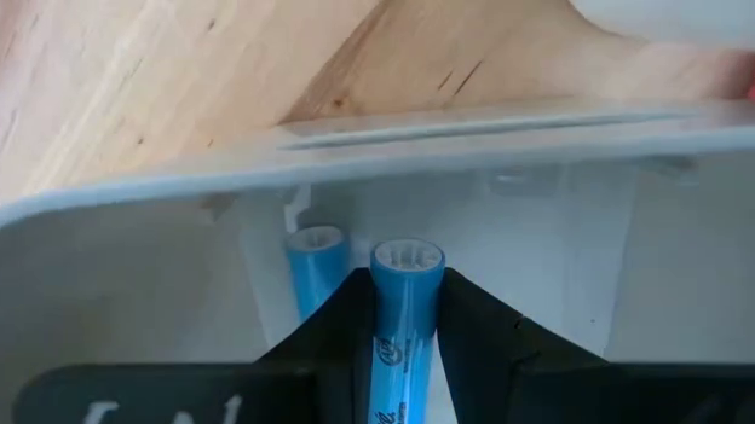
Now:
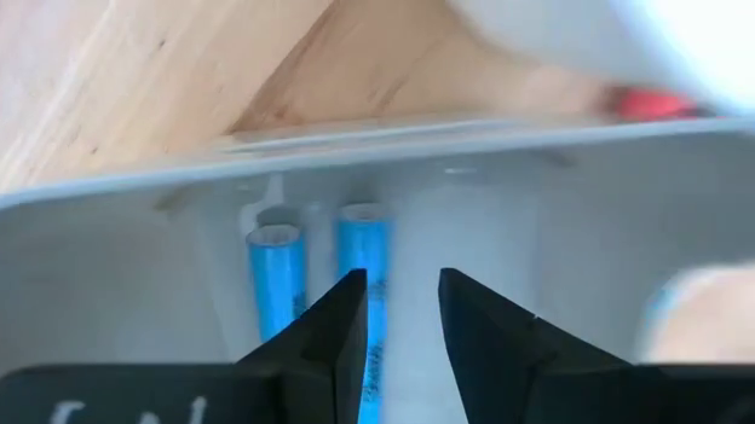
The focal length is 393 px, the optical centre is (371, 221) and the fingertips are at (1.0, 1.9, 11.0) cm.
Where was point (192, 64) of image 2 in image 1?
[244, 46]
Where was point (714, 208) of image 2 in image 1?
out of view
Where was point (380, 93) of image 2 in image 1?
[452, 79]
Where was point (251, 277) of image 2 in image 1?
[291, 282]
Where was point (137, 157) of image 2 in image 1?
[181, 149]
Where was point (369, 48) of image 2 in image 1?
[444, 26]
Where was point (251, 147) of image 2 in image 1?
[302, 141]
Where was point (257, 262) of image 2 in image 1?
[300, 268]
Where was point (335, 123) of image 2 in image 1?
[399, 114]
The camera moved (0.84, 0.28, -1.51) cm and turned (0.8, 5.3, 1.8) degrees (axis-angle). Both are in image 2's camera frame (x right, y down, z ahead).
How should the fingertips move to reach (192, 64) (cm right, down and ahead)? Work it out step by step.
Same point in image 1: (244, 46)
Lens distortion: small
With the camera's turn undone = (244, 46) rotated by (-0.8, -5.3, -1.8) degrees = (198, 51)
Shift in y = 51 - 64 = -13 px
Pixels from centre = 51 - 221 = -170 px
Depth = (focal length * move down - pixels from centre * move ahead) / shift = (393 * 0.28 - (-170) * (-1.51)) / (-13) = (110.04 - 256.7) / (-13) = -146.66 / (-13) = 11.3 cm
Right of the camera = (x - centre x) * depth / focal length = (192 - 371) * 11.3 / 393 = -5.1 cm
Down from the camera = (y - centre y) * depth / focal length = (64 - 221) * 11.3 / 393 = -4.5 cm
From the fingertips = (right, down, depth) - fingertips = (-5.1, -4.5, 11.3) - (1.0, 1.9, 11.0) = (-6.1, -6.4, 0.3) cm
Would the fingertips close on that exact spot? no
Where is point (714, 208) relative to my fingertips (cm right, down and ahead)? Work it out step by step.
Same point in image 1: out of view, so can't triangulate
Depth ≈ 15.0 cm
Right of the camera ≈ 13.3 cm
Down from the camera ≈ -0.5 cm
From the fingertips = (right, down, depth) - fingertips = (13.3, -0.5, 15.0) - (1.0, 1.9, 11.0) = (12.3, -2.4, 4.0) cm
Would the fingertips close on that exact spot? no
